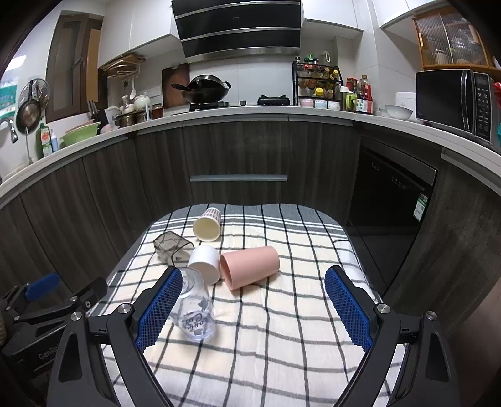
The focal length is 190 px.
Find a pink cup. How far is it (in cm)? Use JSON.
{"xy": [242, 267], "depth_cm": 34.5}
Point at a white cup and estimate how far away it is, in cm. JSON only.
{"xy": [204, 259], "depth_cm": 35.6}
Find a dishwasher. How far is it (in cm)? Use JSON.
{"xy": [394, 184], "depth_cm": 60.4}
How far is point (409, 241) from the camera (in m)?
0.501
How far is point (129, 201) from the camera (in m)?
1.068
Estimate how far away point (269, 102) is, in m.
1.044
